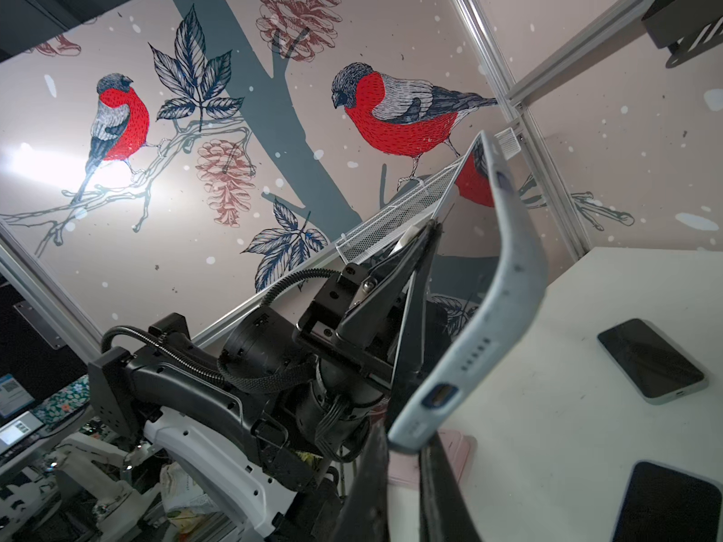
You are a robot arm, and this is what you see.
Is the phone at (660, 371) too wide to go between the gripper's fingers at their full opening of 3.6cm? Reply YES or NO.
YES.

quick one: does the pink case at (404, 475) move right or left to get to the phone?
Right.

Which way, up or down in the image, would the pink case at (404, 475) have to slide to end up at the phone?
Up.

